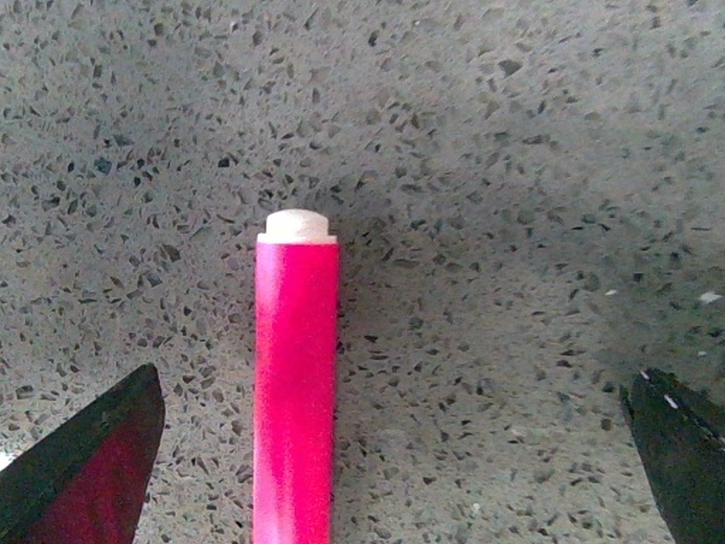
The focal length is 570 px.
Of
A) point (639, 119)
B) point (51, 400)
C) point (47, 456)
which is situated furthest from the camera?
point (51, 400)

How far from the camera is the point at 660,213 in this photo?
10.8 cm

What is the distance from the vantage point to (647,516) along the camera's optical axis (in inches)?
4.38

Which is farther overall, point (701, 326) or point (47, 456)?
point (701, 326)

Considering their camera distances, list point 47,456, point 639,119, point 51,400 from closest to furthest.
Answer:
point 47,456, point 639,119, point 51,400

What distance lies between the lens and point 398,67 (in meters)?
0.114

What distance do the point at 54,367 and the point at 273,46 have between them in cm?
8.8

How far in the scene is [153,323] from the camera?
12.4 centimetres

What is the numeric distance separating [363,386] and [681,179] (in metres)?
0.074

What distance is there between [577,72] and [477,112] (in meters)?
0.020

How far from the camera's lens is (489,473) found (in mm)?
115

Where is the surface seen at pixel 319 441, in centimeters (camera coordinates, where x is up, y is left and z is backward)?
(-3.3, 0.8, -11.0)

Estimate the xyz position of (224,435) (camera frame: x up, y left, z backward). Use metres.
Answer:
(-0.036, 0.030, -0.123)

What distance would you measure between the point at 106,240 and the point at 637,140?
113mm

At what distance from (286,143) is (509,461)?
0.079m

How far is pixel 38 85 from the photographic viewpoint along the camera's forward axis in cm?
12.5

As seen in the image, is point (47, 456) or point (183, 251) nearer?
point (47, 456)

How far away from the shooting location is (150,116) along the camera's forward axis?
121mm

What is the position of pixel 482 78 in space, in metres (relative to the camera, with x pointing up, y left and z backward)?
(0.038, -0.024, -0.112)

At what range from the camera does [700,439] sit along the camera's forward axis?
83 mm

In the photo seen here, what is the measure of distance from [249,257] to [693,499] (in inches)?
3.49

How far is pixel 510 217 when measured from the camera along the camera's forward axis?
112 millimetres
